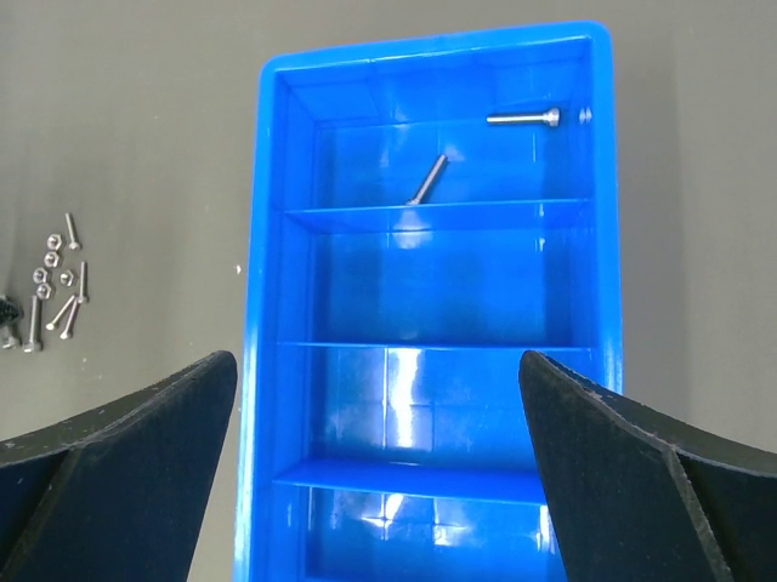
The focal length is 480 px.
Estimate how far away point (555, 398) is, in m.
0.118
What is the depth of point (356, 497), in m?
0.328
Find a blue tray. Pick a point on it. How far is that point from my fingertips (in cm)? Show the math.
Where the fingertips would meet: at (376, 359), depth ≈ 14.9 cm
Blue tray: at (395, 314), depth ≈ 33.5 cm
Forward = object depth − fingertip depth = 33.5 − 14.9 = 18.6 cm
Right of the fingertips ≈ 0.8 cm
Down from the fingertips ≈ -0.6 cm
Distance = √(forward² + right² + down²) = √(18.6² + 0.8² + (-0.6)²) = 18.6 cm
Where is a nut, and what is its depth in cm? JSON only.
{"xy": [52, 260], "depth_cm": 40.8}
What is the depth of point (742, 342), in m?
0.290
